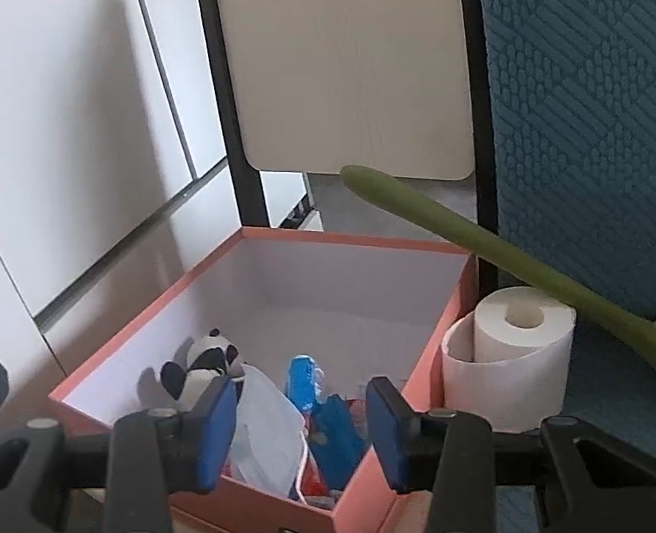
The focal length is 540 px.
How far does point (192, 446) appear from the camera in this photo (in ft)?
0.300

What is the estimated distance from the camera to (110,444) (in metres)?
0.082

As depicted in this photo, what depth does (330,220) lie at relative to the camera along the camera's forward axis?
1.338 m

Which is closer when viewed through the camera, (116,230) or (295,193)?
(116,230)

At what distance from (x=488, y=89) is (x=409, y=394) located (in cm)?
29.9

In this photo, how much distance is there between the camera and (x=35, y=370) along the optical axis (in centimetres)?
59.7

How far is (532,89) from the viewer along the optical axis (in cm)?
47.0

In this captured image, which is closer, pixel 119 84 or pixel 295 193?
pixel 119 84

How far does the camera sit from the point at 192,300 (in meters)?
0.640

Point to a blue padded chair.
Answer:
[652,60]

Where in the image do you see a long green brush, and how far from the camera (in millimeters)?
(534, 274), 489 millimeters

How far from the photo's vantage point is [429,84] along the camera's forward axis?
534 mm

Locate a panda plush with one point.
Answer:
[202, 367]

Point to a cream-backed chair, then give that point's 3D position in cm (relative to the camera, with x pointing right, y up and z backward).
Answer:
(342, 31), at (1.8, 25.3, -55.2)

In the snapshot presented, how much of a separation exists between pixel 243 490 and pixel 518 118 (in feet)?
1.321

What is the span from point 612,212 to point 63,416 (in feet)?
1.879

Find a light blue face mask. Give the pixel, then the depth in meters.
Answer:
(264,436), 0.429 meters

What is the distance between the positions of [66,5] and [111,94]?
0.141 metres

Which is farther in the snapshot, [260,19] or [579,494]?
[260,19]

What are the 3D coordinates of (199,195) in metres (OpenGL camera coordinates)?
(-0.211, 0.117, -0.880)

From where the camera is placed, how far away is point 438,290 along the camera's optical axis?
2.003 ft

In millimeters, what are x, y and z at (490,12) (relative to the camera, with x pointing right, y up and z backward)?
(151, 232, -449)

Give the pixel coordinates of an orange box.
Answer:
(364, 492)
